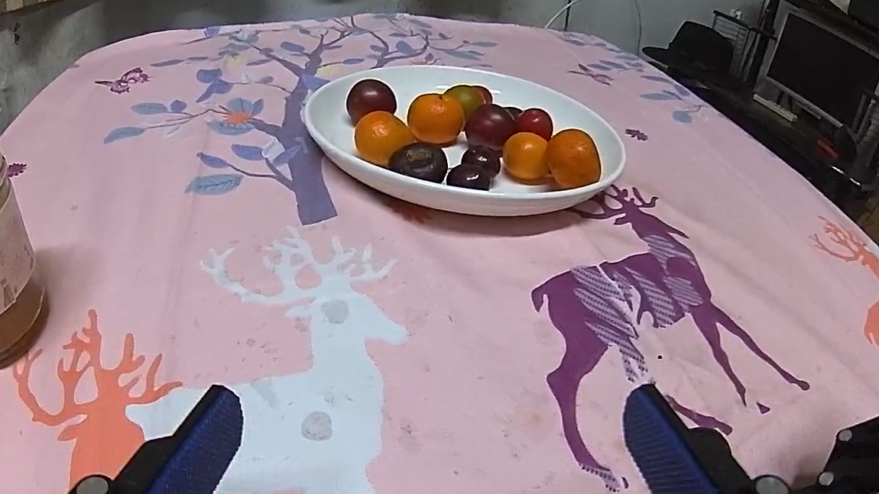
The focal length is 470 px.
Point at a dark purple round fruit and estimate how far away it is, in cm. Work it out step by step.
Location: (368, 97)
Endpoints: (346, 105), (392, 92)
Apparent size = √((392 − 346)² + (105 − 92)²) = 48 px
Real size ≈ 3.9 cm
Distance = focal length × real size ÷ apparent size = 470 × 3.9 ÷ 48 = 38.2 cm
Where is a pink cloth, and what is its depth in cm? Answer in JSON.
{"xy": [406, 356], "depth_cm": 21.6}
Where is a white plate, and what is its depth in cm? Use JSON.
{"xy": [537, 197], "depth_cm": 26.7}
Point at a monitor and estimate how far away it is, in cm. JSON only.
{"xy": [813, 62], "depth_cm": 104.3}
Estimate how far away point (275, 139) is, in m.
0.359
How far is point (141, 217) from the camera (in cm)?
26.3
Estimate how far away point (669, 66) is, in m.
1.150
